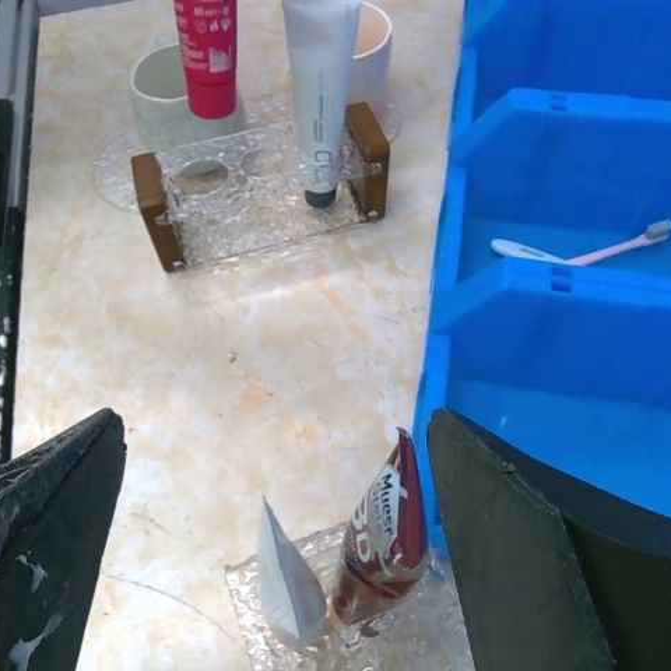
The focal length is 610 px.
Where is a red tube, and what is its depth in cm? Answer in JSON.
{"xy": [214, 76], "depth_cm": 33.7}
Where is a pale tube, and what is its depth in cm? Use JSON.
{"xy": [309, 45], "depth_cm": 38.9}
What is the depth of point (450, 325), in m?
0.375
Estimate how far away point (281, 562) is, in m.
0.220
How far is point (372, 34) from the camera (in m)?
0.520
